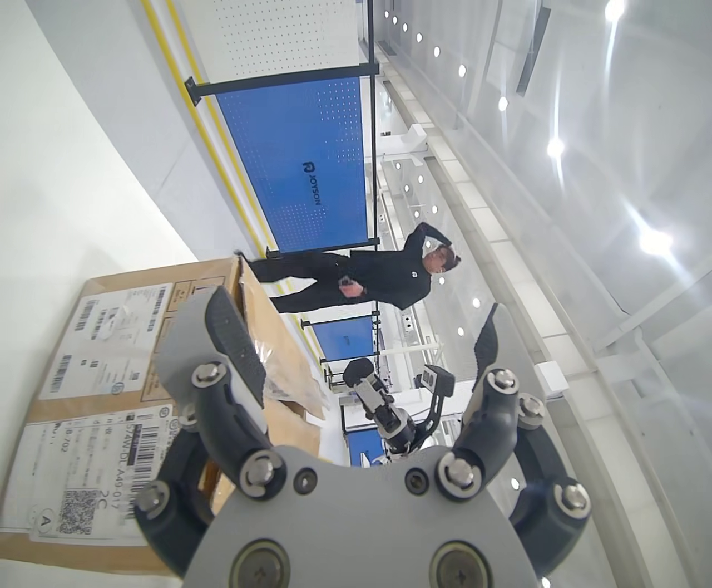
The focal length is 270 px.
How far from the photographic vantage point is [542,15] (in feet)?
12.091

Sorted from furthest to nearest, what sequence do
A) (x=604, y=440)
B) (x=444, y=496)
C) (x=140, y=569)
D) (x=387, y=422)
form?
(x=604, y=440) > (x=387, y=422) > (x=140, y=569) > (x=444, y=496)

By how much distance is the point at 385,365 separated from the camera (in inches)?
267.44

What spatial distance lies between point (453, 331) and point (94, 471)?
279.19 inches

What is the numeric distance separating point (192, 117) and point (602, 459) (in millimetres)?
6506

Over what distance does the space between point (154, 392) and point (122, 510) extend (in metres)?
0.072

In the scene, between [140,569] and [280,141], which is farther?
[280,141]

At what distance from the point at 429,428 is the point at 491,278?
21.697 feet

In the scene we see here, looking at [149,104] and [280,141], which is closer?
[149,104]

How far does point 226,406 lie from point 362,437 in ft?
22.707

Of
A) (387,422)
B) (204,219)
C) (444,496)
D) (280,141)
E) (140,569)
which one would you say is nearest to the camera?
(444,496)

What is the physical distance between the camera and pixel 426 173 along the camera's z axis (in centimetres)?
734.1

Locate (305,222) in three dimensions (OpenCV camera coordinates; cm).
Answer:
(-52.8, -67.1, 248.2)

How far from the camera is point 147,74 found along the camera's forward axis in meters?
1.186

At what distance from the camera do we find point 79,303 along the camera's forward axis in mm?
244

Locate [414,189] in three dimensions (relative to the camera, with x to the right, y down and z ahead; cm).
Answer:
(144.8, -290.3, 732.3)

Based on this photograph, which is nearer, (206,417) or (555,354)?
(206,417)

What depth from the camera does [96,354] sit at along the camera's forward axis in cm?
20.9

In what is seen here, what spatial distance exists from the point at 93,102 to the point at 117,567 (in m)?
1.433

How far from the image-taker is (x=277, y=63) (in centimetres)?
155.3

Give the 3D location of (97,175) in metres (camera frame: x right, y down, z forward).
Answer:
(-0.301, -0.135, 0.281)

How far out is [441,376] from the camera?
39.1 cm

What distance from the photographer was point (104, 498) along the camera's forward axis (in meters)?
0.149
